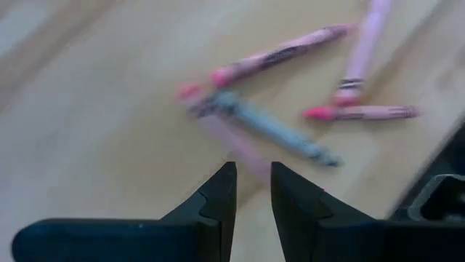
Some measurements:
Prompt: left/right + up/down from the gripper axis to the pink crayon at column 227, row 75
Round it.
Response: Left: 1cm; up: 4cm

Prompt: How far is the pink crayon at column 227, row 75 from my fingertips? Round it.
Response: ~5cm

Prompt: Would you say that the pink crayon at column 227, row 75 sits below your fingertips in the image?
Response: No

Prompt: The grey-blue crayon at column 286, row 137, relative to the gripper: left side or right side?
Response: Right

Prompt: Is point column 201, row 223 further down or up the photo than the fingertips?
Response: Down

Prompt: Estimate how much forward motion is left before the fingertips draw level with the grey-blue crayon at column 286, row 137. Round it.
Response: ~3cm

